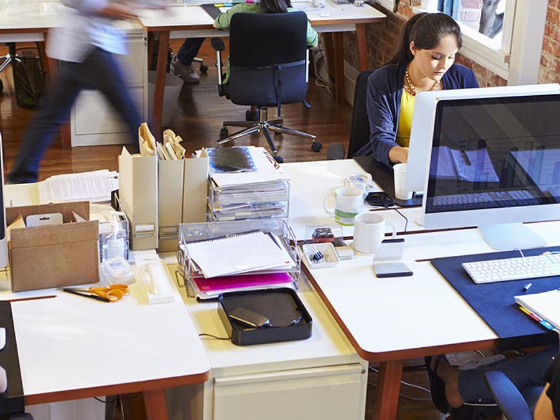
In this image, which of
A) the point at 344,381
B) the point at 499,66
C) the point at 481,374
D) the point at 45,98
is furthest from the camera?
the point at 45,98

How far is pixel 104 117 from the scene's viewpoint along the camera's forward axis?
5.01 metres

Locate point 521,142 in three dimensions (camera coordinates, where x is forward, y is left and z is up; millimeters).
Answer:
(2495, -680, 190)

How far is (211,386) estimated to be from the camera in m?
2.01

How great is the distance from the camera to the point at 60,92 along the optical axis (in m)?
3.89

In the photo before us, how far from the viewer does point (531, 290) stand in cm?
236

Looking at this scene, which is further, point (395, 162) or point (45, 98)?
point (45, 98)

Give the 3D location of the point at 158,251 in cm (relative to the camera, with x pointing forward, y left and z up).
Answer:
(252, 35, -12)

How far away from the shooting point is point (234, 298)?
2.25m

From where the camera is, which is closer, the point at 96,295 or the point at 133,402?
the point at 96,295

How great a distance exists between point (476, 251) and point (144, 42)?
2943 millimetres

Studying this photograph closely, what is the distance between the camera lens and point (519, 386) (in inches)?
87.8

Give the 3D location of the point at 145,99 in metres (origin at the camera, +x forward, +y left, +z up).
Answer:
(5.11, 0.78, 0.65)

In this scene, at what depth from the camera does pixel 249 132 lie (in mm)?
5161

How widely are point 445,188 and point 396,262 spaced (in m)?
0.25

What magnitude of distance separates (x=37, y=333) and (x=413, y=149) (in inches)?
49.1

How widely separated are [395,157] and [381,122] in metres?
0.24

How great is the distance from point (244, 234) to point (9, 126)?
10.7ft

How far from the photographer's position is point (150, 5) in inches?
166

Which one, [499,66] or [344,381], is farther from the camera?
[499,66]

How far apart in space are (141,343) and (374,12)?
3.76 m

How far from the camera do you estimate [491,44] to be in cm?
424

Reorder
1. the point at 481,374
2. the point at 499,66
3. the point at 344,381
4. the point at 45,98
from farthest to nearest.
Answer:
the point at 45,98, the point at 499,66, the point at 481,374, the point at 344,381
